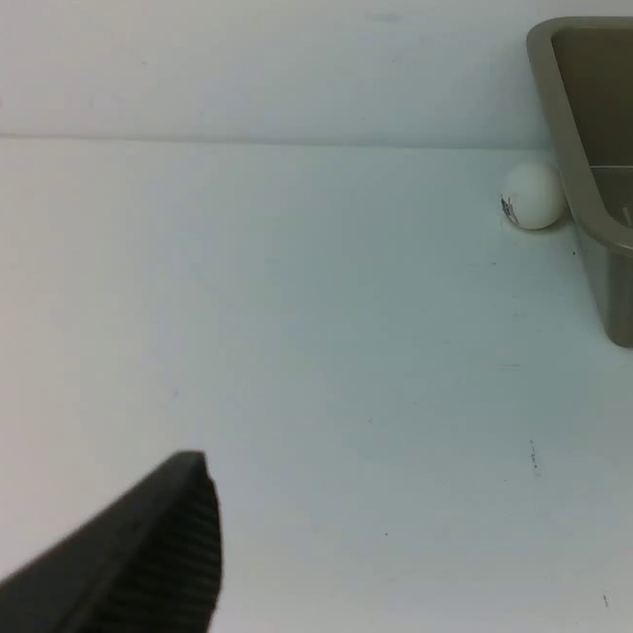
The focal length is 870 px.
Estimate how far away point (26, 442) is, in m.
0.388
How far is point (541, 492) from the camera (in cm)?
38.3
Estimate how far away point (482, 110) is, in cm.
57.7
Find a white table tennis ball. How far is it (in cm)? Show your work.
Position in the image: (535, 202)
Edge pixels: (522, 162), (540, 228)
Size in the image = sqrt((540 - 522)^2 + (228 - 162)^2) = 68 px
Real size ≈ 4.0 cm
Distance from the camera = focal length * real size / size in the image = 870 * 4.0 / 68 = 51.2 cm
